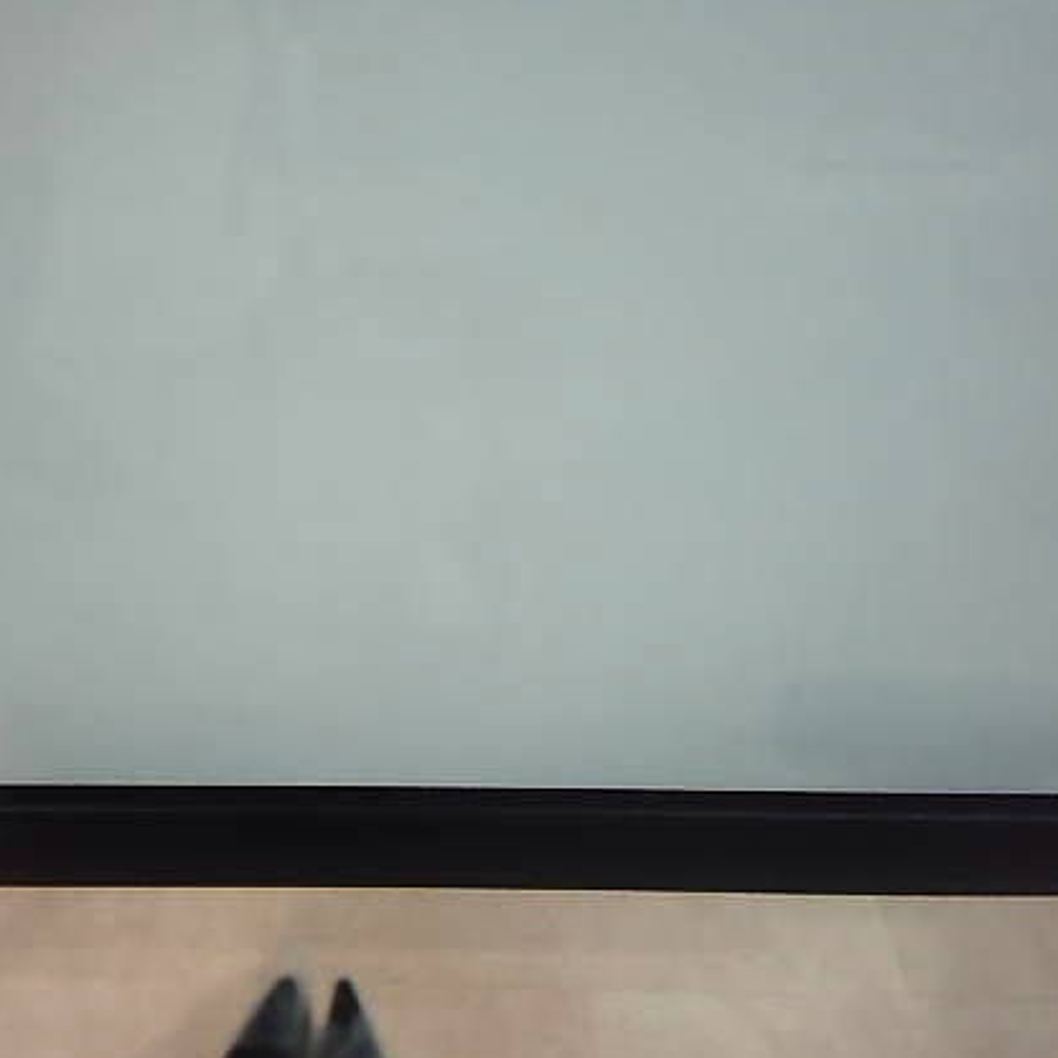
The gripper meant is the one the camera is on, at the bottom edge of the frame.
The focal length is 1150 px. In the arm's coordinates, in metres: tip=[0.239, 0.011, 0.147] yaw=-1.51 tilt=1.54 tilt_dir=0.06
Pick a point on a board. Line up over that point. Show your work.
Board: pixel (403, 357)
Spot straight below the gripper: below the picture
Gap right in the picture ≈ -0.001 m
Gap up in the picture ≈ 0.364 m
Picture right, in the arm's axes = (cos(yaw), sin(yaw)) = (cos(-1.51), sin(-1.51)) = (0.061, -0.998)
Picture up, in the arm's axes = (-sin(yaw), cos(yaw)) = (0.998, 0.061)
Move = gap right * picture right + gap up * picture up = -0.001 * (0.061, -0.998) + 0.364 * (0.998, 0.061) = (0.363, 0.023) m
New position = tip + move = (0.239, 0.011) + (0.363, 0.023) = (0.602, 0.034) m
Distance to move = sqrt(0.363^2 + 0.023^2) = 0.364 m
Lined up already (within 0.02 m)? 0.364 >= 0.02, so no
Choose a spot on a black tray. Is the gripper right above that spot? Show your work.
Black tray: pixel (578, 848)
Spot straight below the gripper: below the picture
Gap right in the picture ≈ 0.073 m
Gap up in the picture ≈ 0.309 m
Picture right, in the arm's axes = (cos(yaw), sin(yaw)) = (cos(-1.51), sin(-1.51)) = (0.061, -0.998)
Picture up, in the arm's axes = (-sin(yaw), cos(yaw)) = (0.998, 0.061)
Move = gap right * picture right + gap up * picture up = 0.073 * (0.061, -0.998) + 0.309 * (0.998, 0.061) = (0.313, -0.054) m
New position = tip + move = (0.239, 0.011) + (0.313, -0.054) = (0.552, -0.043) m
Distance to move = sqrt(0.313^2 + (-0.054)^2) = 0.318 m
Lined up (within 0.02 m)? 0.318 >= 0.02, so no
